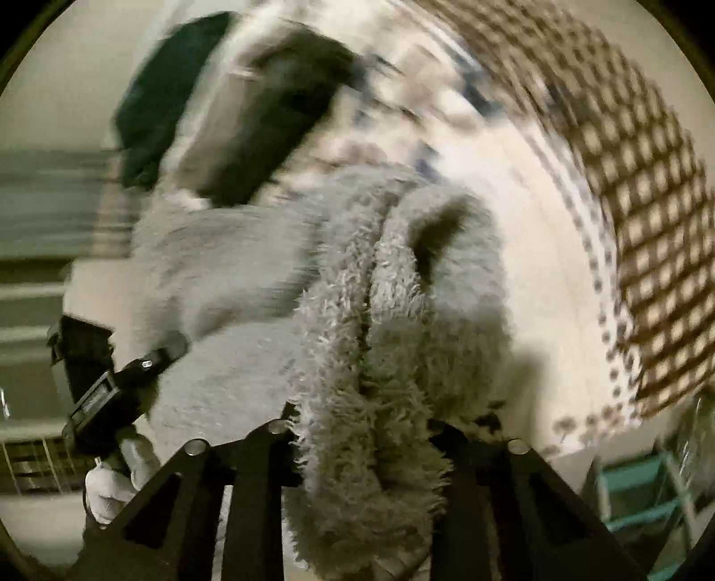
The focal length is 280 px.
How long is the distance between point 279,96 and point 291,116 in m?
0.047

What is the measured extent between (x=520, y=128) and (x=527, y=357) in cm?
22.8

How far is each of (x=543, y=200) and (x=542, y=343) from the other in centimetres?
13.5

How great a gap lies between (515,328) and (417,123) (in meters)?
0.244

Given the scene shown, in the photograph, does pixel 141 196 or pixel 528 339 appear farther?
pixel 141 196

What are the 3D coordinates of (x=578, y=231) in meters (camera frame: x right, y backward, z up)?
(0.200, -0.180, 0.064)

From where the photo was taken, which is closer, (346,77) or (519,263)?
(519,263)

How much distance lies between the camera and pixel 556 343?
0.211m

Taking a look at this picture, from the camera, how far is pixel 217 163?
340mm

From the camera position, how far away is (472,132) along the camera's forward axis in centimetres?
22.2

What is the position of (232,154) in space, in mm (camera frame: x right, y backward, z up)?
(-186, -340, 224)

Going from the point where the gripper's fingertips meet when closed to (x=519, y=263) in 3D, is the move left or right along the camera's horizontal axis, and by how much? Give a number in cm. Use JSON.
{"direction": "right", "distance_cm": 15.1}

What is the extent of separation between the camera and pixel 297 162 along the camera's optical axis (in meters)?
0.378

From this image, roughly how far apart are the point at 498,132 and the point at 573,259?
14.3 centimetres

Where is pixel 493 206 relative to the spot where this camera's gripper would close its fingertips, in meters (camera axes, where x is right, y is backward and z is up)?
(0.130, -0.096, 0.127)

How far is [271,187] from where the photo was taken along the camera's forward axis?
0.422 meters

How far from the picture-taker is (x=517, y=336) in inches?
9.20

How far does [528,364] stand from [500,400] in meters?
0.048

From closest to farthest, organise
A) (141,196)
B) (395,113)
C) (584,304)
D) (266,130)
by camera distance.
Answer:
(584,304) → (395,113) → (266,130) → (141,196)

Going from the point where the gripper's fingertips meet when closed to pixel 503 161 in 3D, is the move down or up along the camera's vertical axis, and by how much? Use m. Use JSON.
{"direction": "up", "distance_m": 0.172}

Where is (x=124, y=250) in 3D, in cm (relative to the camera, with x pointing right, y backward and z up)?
(-151.6, -129.9, 34.5)

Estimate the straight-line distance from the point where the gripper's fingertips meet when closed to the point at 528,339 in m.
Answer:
0.194

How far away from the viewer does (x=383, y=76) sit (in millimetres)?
270

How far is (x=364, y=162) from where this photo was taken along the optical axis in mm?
303

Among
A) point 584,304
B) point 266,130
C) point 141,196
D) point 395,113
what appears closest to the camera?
point 584,304

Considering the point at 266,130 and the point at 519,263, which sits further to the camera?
the point at 266,130

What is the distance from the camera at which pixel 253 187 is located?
45.1 cm
